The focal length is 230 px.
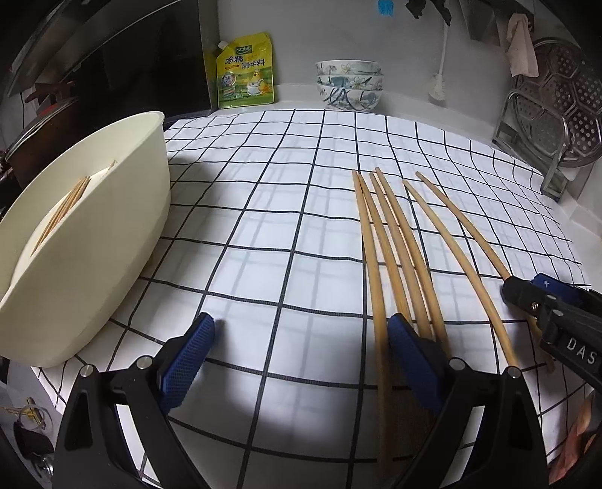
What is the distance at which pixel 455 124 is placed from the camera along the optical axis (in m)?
0.381

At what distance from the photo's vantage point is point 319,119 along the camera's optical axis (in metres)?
0.296

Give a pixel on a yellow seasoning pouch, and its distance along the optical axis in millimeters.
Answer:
(244, 72), 366 millimeters

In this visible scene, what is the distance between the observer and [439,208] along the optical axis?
0.183m

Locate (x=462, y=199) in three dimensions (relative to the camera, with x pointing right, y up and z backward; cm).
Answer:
(17.2, 5.6, -19.5)

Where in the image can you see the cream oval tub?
(98, 241)

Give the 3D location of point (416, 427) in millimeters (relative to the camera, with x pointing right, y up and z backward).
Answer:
(57, -86, -78)

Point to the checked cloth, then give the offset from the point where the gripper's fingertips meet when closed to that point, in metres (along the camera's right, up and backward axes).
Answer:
[286,211], offset (-0.011, 0.067, -0.046)

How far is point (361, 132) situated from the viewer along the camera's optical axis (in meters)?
0.280

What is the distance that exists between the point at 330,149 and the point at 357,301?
18.9cm

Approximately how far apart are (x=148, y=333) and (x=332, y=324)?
0.109 meters

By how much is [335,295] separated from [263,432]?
0.084m

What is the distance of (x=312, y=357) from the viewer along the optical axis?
4.17 inches

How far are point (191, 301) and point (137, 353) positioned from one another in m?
0.049

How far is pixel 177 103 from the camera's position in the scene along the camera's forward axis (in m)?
0.375

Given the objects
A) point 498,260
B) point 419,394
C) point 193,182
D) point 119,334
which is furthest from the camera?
point 193,182

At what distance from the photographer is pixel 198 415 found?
0.082m

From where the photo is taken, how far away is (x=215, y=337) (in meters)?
0.112

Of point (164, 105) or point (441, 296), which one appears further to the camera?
point (164, 105)

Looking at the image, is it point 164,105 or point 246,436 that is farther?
point 164,105
